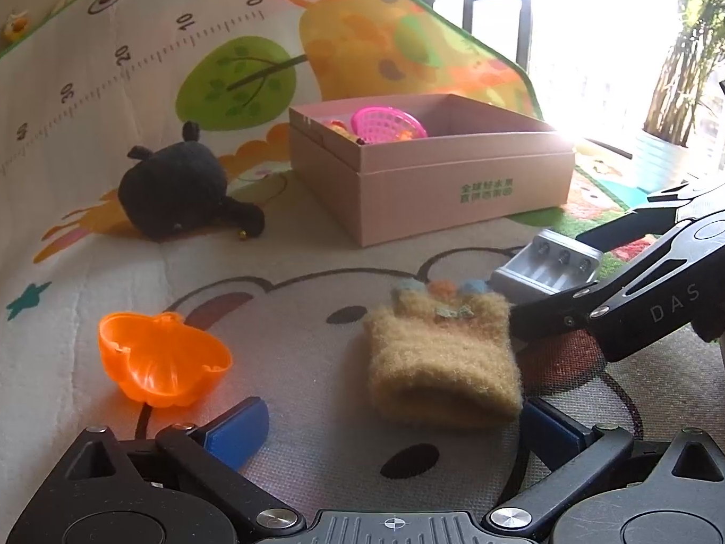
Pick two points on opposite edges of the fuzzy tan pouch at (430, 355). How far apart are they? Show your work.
Actual size ≈ 5.9 cm
Edge pixels: (368, 360), (512, 349)
Apparent size = sqrt((512 - 368)^2 + (360 - 349)^2) = 144 px
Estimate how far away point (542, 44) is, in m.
2.175
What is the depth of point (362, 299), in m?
0.216
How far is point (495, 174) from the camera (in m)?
0.267
